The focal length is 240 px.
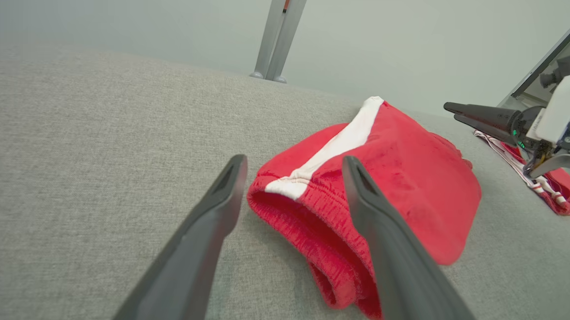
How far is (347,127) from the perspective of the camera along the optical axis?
0.248 metres

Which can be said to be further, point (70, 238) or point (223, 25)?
point (223, 25)

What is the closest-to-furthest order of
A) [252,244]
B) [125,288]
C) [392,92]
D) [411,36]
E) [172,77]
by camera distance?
[125,288] < [252,244] < [172,77] < [411,36] < [392,92]

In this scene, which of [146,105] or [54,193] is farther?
[146,105]

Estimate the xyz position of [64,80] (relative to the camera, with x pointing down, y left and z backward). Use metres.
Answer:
(-0.075, 0.208, -0.216)

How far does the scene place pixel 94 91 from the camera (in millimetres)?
218

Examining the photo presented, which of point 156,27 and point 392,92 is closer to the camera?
point 156,27

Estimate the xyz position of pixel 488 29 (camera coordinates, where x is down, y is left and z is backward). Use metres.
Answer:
(-0.409, -0.639, -0.701)

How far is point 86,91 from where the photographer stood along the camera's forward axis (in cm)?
21.4

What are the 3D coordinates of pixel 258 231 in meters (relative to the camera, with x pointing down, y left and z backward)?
(0.050, 0.019, -0.170)

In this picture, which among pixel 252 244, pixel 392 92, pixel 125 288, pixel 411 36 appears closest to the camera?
pixel 125 288

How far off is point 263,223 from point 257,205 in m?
0.029

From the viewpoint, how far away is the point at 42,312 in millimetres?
108

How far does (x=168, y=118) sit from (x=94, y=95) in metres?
0.071

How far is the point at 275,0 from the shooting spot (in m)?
0.537

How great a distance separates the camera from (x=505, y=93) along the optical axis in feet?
3.055

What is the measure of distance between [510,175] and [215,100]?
48.3 cm

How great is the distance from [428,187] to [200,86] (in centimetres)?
27.3

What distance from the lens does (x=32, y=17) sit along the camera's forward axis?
1.493 ft

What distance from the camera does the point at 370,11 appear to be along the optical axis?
594 millimetres

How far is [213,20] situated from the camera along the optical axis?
1.771 feet

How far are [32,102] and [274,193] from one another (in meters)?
0.217

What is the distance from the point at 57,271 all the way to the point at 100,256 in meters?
0.019
